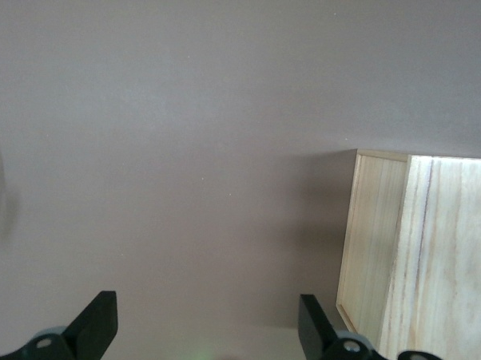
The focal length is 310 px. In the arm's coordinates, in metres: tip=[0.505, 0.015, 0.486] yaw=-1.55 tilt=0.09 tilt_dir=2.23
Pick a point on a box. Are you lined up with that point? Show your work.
Box: pixel (418, 256)
Where the gripper would land: (239, 191)
Gap right in the picture ~ 0.261 m
Gap up in the picture ~ -0.066 m
Picture right, in the arm's axes = (cos(yaw), sin(yaw)) = (cos(-1.55), sin(-1.55)) = (0.021, -1.000)
Picture up, in the arm's axes = (-sin(yaw), cos(yaw)) = (1.000, 0.021)
Move = gap right * picture right + gap up * picture up = 0.261 * (0.021, -1.000) + (-0.066) * (1.000, 0.021) = (-0.061, -0.262) m
Goal = tip + move = (0.505, 0.015) + (-0.061, -0.262) = (0.444, -0.247) m
Length of the move = sqrt((-0.061)**2 + (-0.262)**2) = 0.269 m
Lined up (within 0.02 m)? 0.269 >= 0.02, so no
